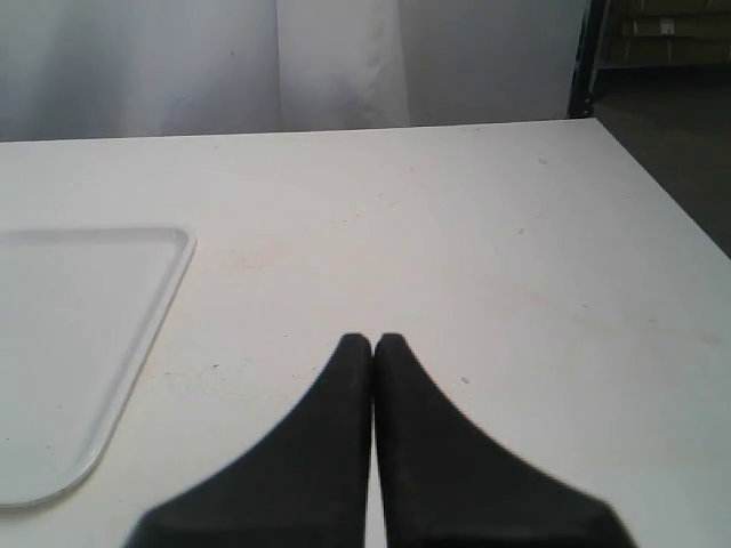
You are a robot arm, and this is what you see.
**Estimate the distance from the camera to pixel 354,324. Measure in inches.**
That's 15.8 inches.

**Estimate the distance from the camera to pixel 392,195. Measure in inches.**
That's 22.1 inches.

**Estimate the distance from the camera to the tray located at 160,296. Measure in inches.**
That's 16.7 inches.

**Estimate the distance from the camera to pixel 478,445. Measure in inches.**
That's 2.9 inches.

